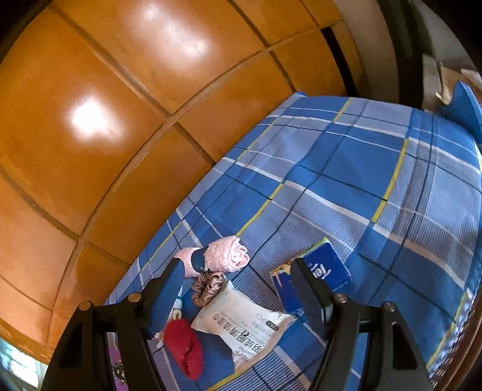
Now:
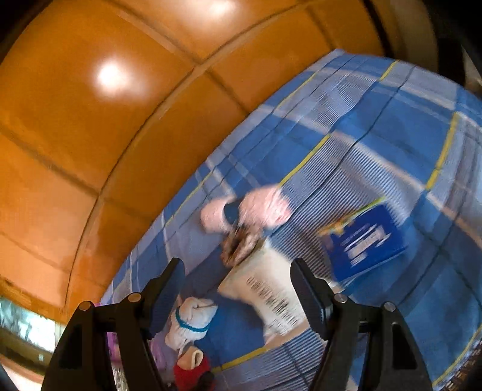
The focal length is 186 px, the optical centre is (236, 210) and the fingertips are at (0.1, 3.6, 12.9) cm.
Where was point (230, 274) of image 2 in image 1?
[200, 313]
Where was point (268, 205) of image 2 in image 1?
[228, 252]
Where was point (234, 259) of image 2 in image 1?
[203, 299]
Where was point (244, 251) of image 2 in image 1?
[211, 291]
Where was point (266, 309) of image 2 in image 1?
[231, 339]
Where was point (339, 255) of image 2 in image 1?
[288, 292]
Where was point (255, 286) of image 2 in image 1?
[220, 321]
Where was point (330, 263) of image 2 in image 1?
[280, 299]
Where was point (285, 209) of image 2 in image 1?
[244, 255]
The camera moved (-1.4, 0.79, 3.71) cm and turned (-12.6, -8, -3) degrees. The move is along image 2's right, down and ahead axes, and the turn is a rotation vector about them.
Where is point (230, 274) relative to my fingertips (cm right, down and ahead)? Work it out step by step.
In image 1: (200, 313)
Lens distortion: too large to triangulate
Depth ≈ 20.1 cm
Right of the camera ≈ -0.8 cm
Down from the camera ≈ 7.3 cm
Offset = (right, down, depth) − fingertips = (-0.8, 7.3, 20.1) − (0.1, 3.6, 12.9) = (-0.9, 3.7, 7.2) cm
Would the fingertips close on that exact spot? no
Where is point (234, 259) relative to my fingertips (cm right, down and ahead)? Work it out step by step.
In image 1: (203, 299)
Lens distortion: small
Without the rotation = (203, 299) rotated by (12.6, 8, 3) degrees = (228, 251)
Shift in y = 251 − 259 = -8 px, too small to triangulate
Depth ≈ 22.0 cm
Right of the camera ≈ -0.3 cm
Down from the camera ≈ 6.0 cm
Offset = (right, down, depth) − fingertips = (-0.3, 6.0, 22.0) − (0.1, 3.6, 12.9) = (-0.4, 2.4, 9.1) cm
Would the fingertips close on that exact spot? no
